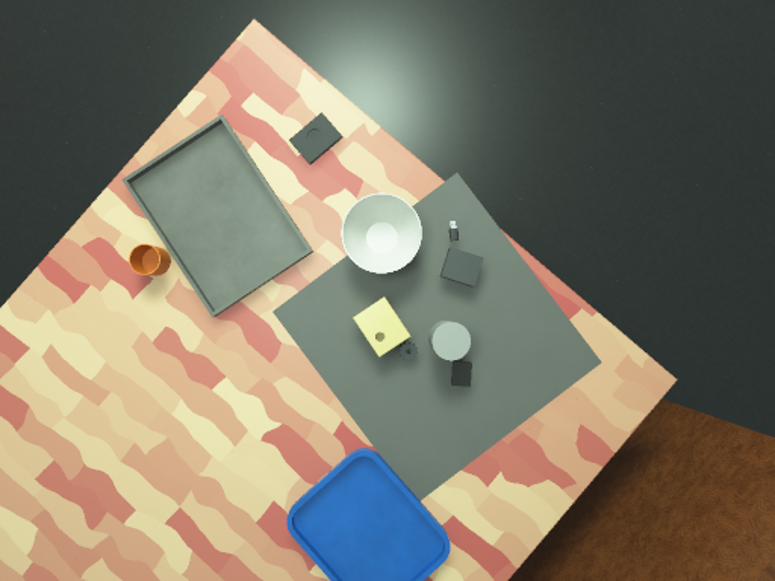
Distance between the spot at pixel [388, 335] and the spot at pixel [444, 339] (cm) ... 8.4 cm
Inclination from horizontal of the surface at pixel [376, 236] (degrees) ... 1°
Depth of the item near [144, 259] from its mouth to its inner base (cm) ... 3.9 cm
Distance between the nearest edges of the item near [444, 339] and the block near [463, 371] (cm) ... 0.9 cm
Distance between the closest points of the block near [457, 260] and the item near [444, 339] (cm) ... 5.8 cm
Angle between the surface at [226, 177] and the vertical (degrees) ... 90°
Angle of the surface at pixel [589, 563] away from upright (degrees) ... 0°
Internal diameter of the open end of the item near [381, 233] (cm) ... 11.0 cm
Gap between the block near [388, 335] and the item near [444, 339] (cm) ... 2.8 cm
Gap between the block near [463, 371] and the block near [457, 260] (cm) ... 11.2 cm
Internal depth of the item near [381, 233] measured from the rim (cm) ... 5.6 cm
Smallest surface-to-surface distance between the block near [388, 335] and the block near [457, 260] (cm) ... 8.6 cm
